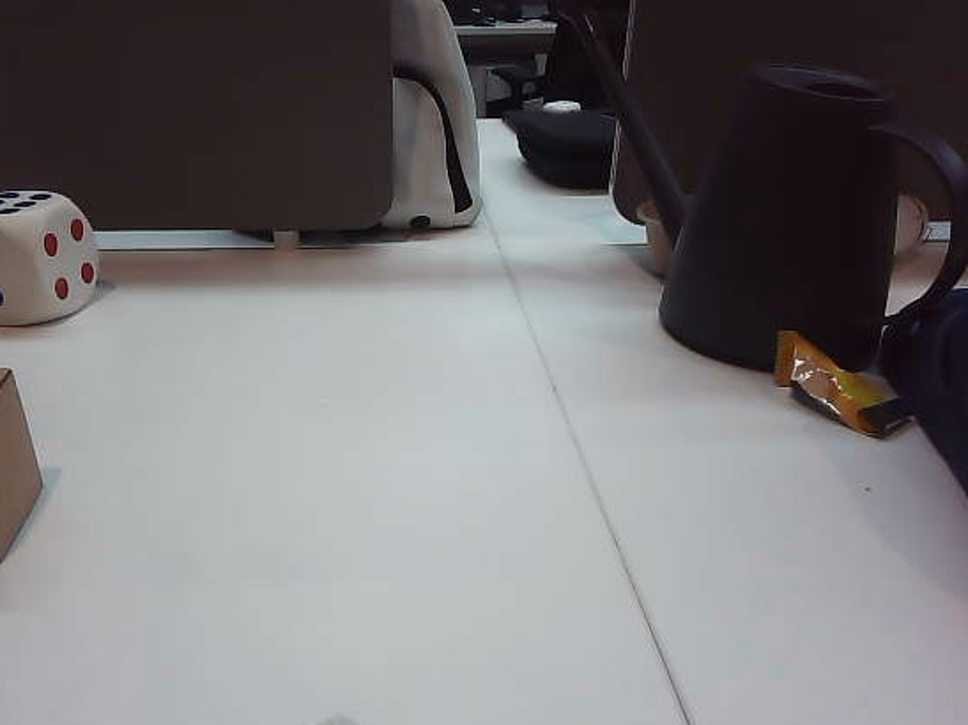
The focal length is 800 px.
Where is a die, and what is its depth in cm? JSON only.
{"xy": [18, 251], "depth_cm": 55.8}
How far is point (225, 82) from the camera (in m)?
0.658
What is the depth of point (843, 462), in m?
0.427
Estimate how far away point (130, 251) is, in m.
0.744
